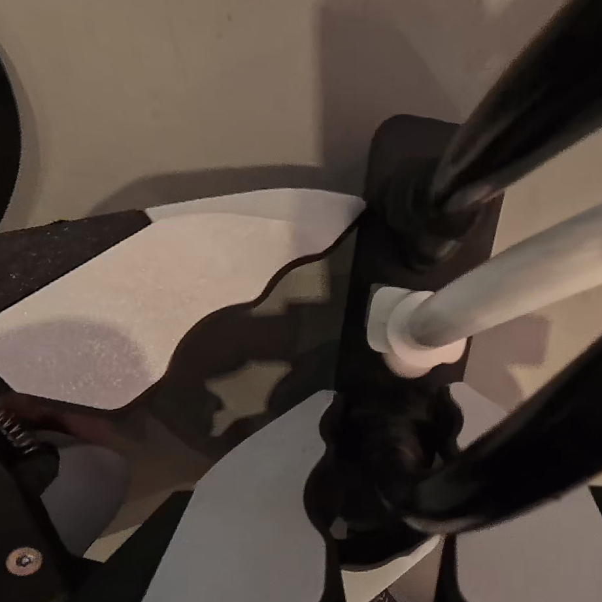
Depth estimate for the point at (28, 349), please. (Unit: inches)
The camera sees the point at (28, 349) at a depth of 4.3 in.
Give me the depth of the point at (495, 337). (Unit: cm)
The point at (495, 337) has a depth from the camera of 17.0 cm.
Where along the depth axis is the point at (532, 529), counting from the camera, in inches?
From where the picture was taken, the point at (532, 529) is about 2.9 in away.
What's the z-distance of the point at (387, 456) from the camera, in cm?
The camera is separated from the point at (387, 456) by 10.5 cm.
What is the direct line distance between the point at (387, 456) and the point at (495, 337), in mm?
Straight-line distance, the point at (387, 456) to the point at (495, 337): 83 mm.
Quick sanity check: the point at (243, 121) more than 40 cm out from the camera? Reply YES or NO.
NO
